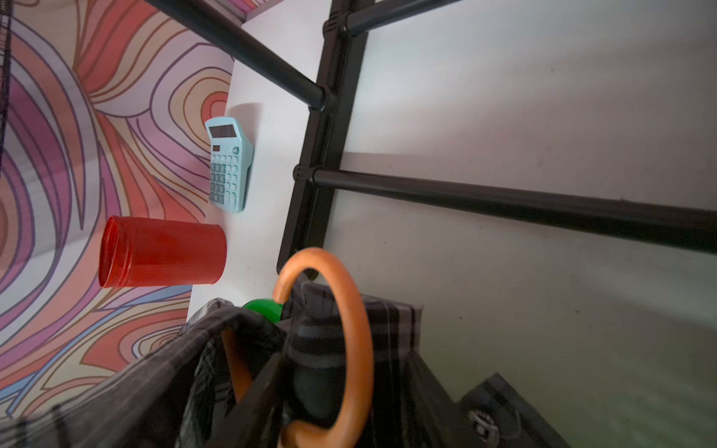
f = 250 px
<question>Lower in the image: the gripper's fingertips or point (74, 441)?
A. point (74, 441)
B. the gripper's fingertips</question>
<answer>A</answer>
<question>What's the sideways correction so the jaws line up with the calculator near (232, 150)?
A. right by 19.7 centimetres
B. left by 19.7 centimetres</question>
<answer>B</answer>
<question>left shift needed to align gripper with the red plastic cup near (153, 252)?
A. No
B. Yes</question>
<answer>B</answer>
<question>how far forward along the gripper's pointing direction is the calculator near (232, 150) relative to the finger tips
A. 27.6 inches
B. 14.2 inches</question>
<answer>B</answer>
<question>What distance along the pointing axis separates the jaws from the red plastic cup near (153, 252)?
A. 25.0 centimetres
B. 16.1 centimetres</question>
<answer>A</answer>
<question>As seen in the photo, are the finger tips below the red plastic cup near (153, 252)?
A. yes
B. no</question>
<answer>A</answer>
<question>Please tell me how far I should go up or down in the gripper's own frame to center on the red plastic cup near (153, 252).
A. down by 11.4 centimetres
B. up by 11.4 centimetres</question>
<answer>A</answer>
